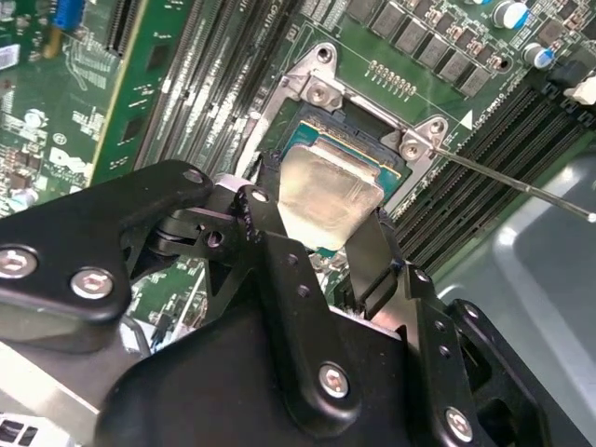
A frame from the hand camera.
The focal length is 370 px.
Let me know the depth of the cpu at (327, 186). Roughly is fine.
6 inches

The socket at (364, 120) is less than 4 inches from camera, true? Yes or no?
no

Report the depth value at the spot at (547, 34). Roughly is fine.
5 inches

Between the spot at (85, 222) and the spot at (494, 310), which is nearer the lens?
the spot at (85, 222)

